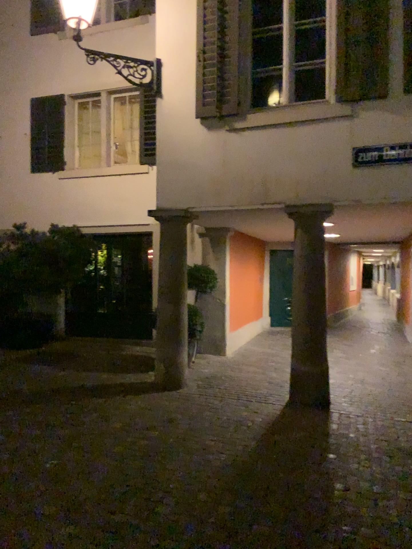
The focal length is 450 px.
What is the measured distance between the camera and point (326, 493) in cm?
308

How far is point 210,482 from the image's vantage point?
10.4ft

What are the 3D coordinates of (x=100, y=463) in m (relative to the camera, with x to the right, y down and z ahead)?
(-0.79, 1.48, 3.44)

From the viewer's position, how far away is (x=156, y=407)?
474cm

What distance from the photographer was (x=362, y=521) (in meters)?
2.78

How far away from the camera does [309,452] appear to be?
3.71 metres

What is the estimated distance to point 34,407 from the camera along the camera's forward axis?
14.9ft

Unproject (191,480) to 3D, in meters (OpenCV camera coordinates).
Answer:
(-0.10, 1.50, 3.21)

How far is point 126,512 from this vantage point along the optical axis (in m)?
2.80

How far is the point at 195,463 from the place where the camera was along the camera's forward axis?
3.48 meters

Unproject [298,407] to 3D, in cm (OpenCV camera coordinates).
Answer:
(97, 145, 473)

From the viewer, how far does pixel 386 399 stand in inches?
194

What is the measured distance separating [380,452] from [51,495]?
256 cm

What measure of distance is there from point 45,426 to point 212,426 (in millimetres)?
1522
